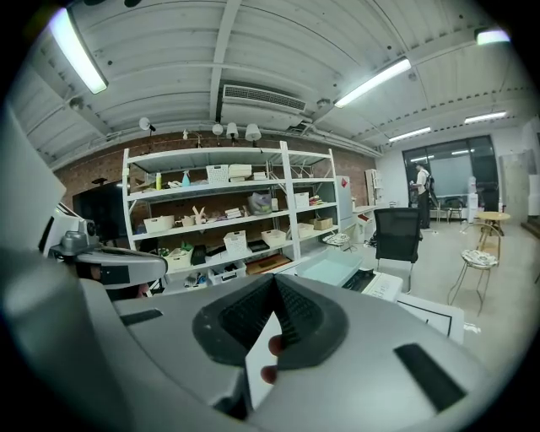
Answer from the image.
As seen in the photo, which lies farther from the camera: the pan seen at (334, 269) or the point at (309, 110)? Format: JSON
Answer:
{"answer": "point at (309, 110)"}
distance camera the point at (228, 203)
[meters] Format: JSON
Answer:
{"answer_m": 1.982}
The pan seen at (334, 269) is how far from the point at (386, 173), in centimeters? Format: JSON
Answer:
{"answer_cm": 546.4}
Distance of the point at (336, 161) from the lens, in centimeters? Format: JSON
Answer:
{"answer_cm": 309.9}
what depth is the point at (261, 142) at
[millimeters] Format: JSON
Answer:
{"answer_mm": 2229}
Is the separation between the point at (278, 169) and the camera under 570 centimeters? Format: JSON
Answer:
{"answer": true}
